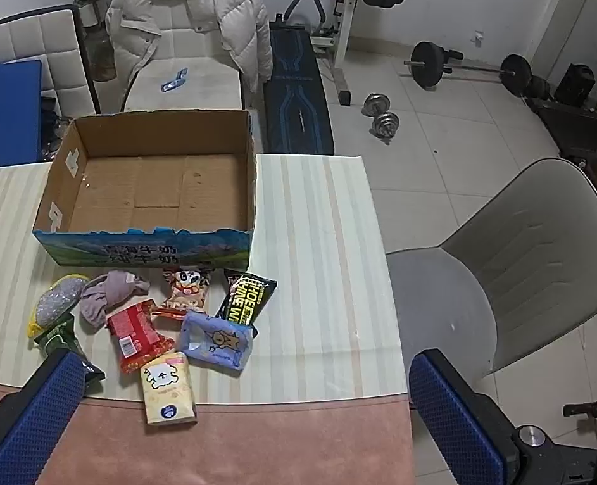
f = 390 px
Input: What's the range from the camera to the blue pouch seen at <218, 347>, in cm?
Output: 50.5
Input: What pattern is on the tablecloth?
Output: Pale vertical stripes
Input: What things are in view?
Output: There is an open cardboard box, several colourful packets, a crumpled cloth, a table, chairs, dumbbells and a barbell.
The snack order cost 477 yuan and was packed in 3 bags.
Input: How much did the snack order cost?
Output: 477 yuan
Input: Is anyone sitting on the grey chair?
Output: No, the grey chair is empty.
